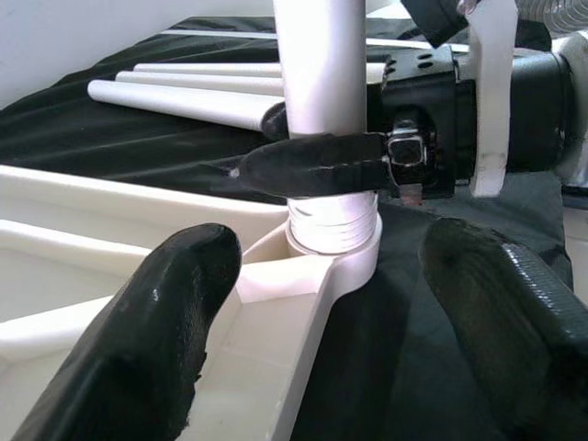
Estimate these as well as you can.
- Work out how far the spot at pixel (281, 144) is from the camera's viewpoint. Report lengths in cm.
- about 14.9 cm
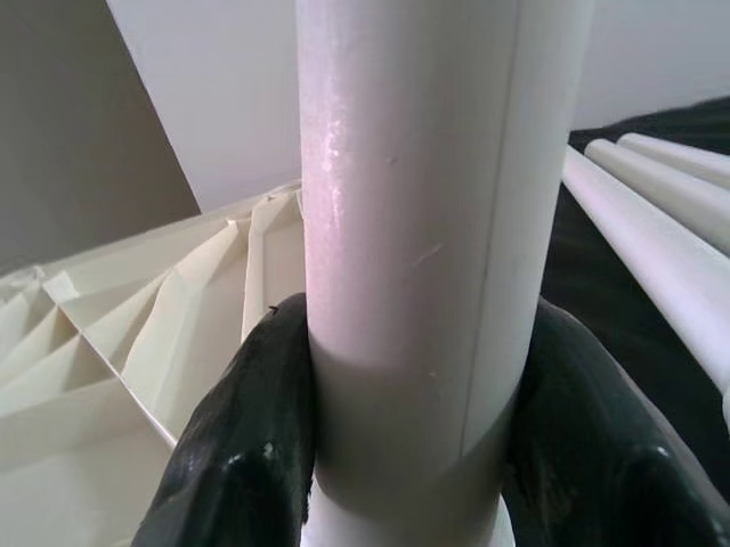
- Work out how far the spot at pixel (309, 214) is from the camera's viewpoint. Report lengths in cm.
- about 6.6 cm
